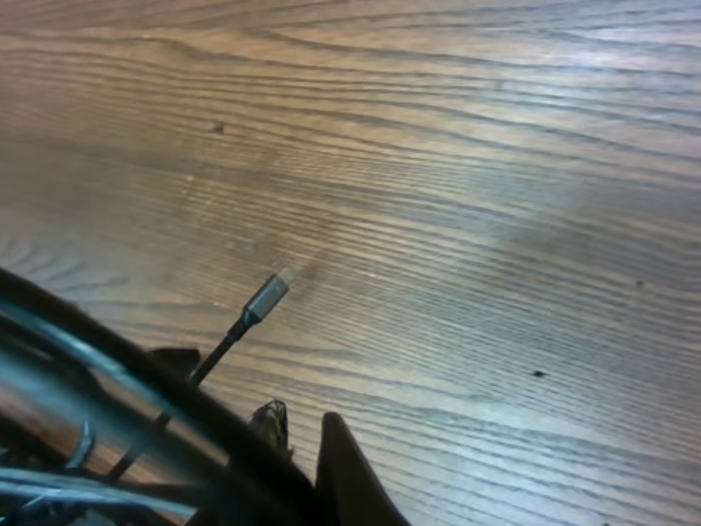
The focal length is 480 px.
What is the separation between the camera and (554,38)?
7.53 inches

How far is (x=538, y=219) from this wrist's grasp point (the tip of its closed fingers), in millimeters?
154

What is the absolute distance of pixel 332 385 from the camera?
276mm

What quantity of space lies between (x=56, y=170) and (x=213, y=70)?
16.8 centimetres

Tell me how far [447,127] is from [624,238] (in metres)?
0.085

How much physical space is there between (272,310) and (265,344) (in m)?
0.024

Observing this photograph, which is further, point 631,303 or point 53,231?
point 53,231

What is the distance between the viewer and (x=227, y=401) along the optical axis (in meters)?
0.315

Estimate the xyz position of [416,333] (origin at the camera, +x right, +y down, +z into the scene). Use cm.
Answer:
(3.3, 3.6, 24.6)

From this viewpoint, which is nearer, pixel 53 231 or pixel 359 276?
pixel 359 276

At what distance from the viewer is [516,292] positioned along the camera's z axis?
0.724ft

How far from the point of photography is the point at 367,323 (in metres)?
0.256

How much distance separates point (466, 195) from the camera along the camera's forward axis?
0.720ft

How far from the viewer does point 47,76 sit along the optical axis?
1.039 feet

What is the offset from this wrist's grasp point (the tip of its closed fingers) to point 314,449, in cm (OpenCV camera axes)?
(-1.5, 8.1, 19.8)

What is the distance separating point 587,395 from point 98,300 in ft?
1.078

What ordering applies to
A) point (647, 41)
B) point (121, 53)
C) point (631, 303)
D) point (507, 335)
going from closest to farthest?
point (647, 41)
point (631, 303)
point (507, 335)
point (121, 53)

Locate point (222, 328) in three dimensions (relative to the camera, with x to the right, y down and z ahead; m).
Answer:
(-0.083, 0.042, 0.302)

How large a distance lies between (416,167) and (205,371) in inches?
7.80

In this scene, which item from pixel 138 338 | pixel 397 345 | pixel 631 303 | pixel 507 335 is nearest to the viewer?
pixel 631 303

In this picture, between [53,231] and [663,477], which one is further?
[53,231]

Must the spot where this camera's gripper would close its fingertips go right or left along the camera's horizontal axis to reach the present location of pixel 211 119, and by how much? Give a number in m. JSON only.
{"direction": "left", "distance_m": 0.073}

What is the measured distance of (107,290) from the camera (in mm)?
343

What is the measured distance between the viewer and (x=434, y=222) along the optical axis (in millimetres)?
229

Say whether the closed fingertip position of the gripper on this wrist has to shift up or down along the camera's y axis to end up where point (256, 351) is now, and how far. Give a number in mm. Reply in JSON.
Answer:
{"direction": "down", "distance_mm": 21}

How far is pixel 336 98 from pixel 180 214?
128mm

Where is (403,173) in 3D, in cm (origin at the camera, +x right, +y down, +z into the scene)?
(2.5, -4.3, 22.9)
